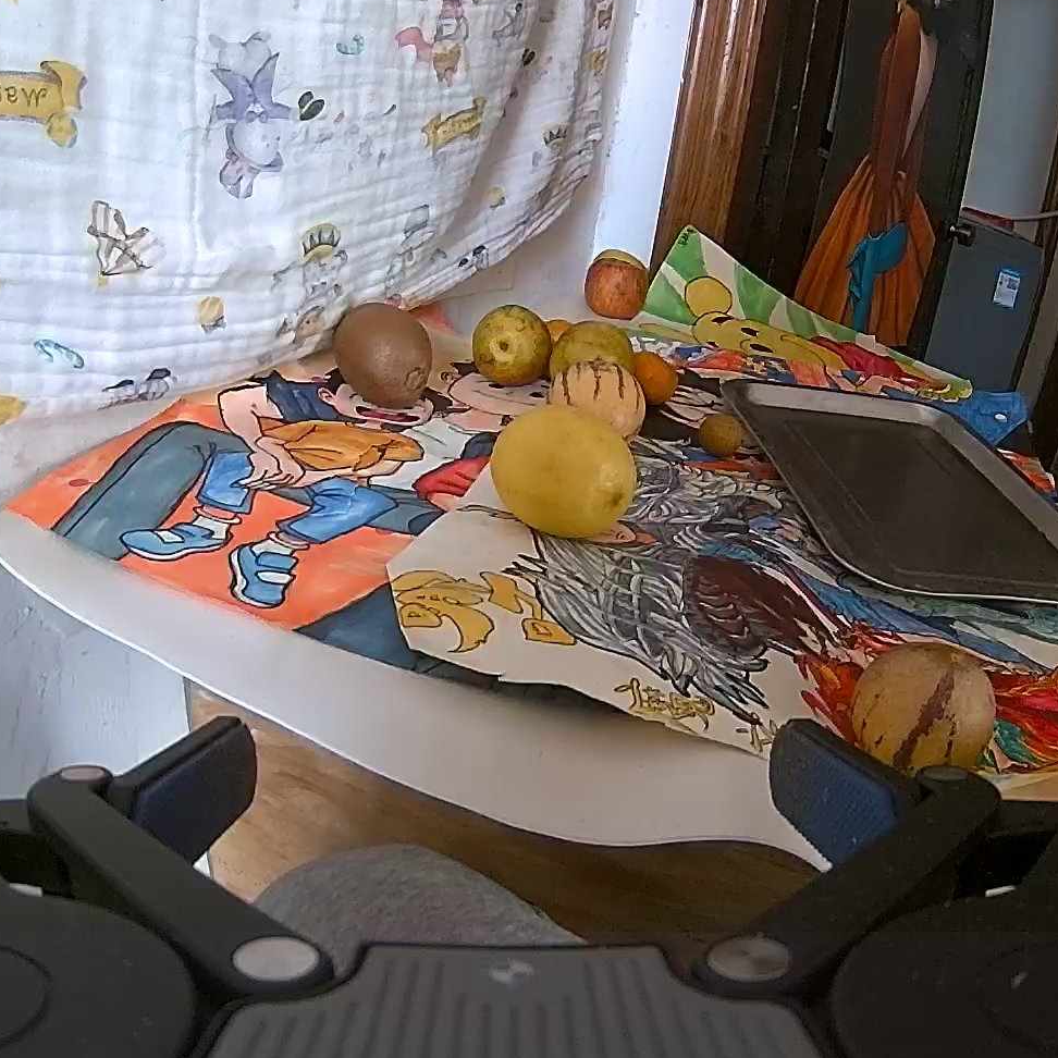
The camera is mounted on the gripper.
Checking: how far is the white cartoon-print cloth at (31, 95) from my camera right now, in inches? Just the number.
8.3
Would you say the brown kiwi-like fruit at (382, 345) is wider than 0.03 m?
Yes
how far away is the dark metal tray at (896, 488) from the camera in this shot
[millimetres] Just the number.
467
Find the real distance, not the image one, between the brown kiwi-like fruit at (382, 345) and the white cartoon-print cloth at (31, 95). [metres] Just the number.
0.245
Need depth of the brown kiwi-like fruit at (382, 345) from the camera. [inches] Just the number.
17.0
